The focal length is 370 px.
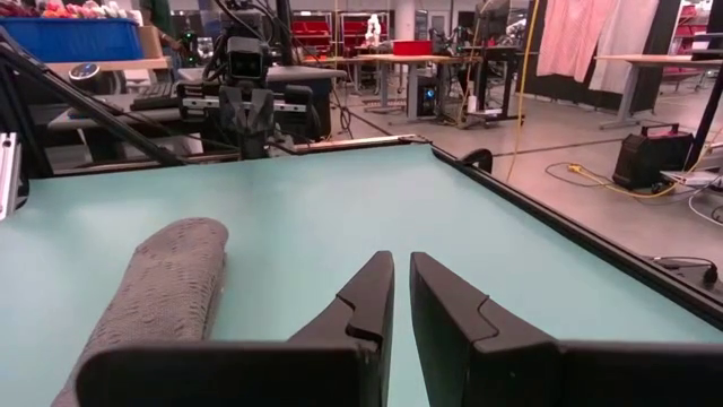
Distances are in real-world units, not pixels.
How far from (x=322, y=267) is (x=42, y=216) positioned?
1.444ft

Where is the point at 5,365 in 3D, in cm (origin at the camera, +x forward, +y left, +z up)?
(28.8, 28.5, -12.7)

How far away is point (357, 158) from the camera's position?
2.406 feet

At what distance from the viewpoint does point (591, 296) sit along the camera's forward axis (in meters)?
0.354

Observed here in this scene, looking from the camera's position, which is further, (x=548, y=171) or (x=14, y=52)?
(x=548, y=171)

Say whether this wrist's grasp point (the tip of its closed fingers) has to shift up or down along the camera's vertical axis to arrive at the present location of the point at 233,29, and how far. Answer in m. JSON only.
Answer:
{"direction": "up", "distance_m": 0.280}

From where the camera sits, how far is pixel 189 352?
34 mm

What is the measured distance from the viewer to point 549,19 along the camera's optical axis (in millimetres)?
4194

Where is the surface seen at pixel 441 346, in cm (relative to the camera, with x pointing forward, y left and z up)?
(7.8, -1.6, -3.0)

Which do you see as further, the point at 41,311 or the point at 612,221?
the point at 612,221

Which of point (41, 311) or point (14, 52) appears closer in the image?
point (41, 311)

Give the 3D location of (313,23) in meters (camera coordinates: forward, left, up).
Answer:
(4.116, 0.584, 2.053)

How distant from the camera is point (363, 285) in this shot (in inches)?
3.17

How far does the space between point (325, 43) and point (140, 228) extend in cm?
418.7

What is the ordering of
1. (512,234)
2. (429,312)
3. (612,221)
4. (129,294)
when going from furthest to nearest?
(612,221)
(512,234)
(129,294)
(429,312)

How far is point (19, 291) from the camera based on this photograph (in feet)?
1.227

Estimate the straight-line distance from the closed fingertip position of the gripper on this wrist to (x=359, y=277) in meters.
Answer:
0.026

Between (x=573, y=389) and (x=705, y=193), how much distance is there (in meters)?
3.202

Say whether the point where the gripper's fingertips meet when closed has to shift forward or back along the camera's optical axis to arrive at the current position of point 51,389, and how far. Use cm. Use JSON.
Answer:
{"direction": "forward", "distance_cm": 16.0}

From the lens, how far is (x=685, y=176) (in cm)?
240.7

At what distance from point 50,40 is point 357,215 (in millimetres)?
1794

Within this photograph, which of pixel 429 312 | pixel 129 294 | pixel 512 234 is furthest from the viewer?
pixel 512 234

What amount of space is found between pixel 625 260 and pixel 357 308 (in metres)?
0.433

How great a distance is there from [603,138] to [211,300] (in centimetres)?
402.1

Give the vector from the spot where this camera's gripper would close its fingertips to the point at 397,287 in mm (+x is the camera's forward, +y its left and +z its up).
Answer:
(263, -22, -66)

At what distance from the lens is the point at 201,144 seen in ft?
2.418

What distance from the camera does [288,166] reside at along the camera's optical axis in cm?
69.9
